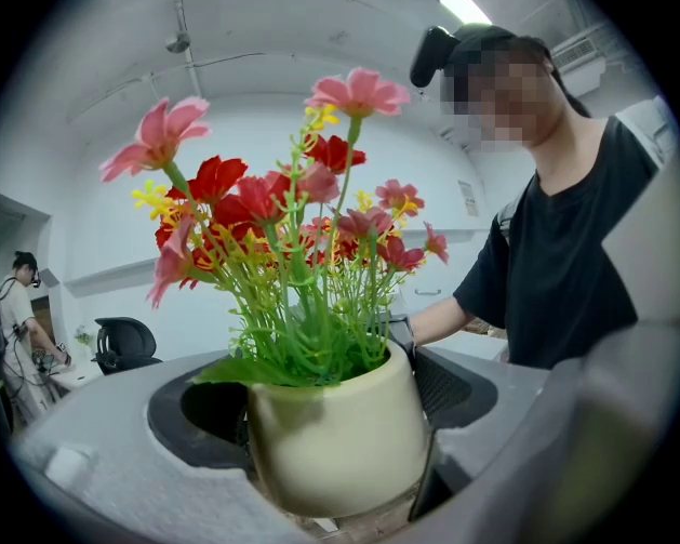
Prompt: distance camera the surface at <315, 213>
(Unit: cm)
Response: 120.5 centimeters.

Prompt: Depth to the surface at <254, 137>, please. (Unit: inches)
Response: 28.9 inches.

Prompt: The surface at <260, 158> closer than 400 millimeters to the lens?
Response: No.

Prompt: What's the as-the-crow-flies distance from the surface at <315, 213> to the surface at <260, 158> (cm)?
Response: 55.2 centimeters.

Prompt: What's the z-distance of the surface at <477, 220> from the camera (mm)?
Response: 2110 millimeters.

